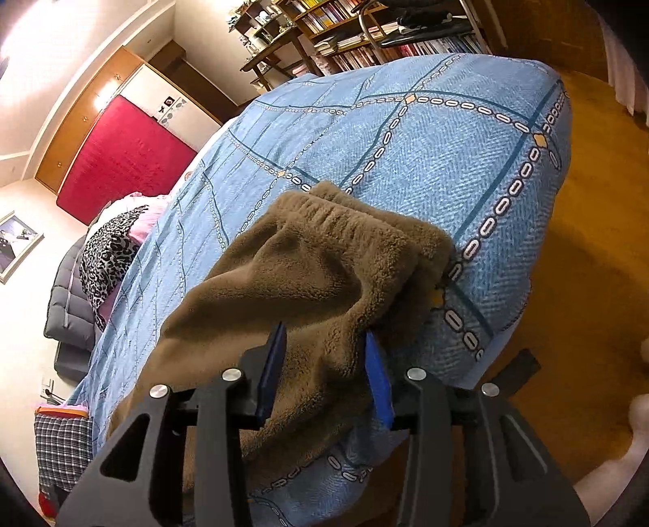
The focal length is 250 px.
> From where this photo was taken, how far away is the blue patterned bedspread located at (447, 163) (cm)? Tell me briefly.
Somewhere near 14.6 cm.
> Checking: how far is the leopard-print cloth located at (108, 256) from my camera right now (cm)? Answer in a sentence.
The camera is 94.0 cm from the leopard-print cloth located at (108, 256).
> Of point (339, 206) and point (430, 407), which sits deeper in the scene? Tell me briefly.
Looks like point (339, 206).
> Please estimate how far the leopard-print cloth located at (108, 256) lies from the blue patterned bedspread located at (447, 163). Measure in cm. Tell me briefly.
143.0 cm
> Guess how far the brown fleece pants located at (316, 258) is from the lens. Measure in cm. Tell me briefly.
About 14.8 cm.
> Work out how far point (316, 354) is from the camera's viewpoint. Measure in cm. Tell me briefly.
13.2 cm.
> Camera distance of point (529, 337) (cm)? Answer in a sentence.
It's 47.1 cm away.
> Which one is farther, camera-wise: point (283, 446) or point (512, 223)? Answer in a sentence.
Point (283, 446) is more distant.
